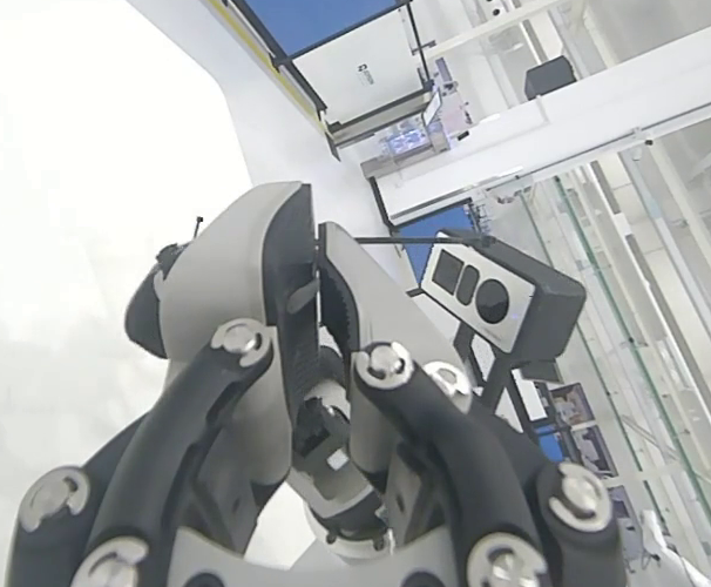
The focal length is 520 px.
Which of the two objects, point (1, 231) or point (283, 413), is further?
point (1, 231)

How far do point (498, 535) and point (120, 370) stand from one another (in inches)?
13.33

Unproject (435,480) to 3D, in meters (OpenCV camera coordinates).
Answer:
(0.011, 0.025, 0.081)

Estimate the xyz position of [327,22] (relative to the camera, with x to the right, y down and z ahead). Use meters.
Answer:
(-0.129, -1.272, 2.227)

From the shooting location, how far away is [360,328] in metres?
0.101

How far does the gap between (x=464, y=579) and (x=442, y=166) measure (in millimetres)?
3338

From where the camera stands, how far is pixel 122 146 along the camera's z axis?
0.419m

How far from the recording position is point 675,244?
4.405 meters

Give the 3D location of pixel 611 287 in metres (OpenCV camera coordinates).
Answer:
(2.203, -0.140, 4.880)

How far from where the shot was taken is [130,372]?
0.367 meters

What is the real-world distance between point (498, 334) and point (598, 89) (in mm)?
3196

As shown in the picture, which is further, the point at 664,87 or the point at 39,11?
the point at 664,87

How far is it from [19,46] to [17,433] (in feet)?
0.833

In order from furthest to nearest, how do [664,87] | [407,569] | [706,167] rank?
1. [706,167]
2. [664,87]
3. [407,569]

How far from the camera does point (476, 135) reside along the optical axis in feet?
10.428

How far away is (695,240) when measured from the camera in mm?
4325

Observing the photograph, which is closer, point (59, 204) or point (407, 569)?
point (407, 569)

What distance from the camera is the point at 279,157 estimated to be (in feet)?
7.481

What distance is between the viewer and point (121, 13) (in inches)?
18.00

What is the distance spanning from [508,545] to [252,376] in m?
0.043

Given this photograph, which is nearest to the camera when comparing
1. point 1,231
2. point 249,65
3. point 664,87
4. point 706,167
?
point 1,231

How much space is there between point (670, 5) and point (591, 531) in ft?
14.632

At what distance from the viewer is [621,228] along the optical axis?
4.669 metres
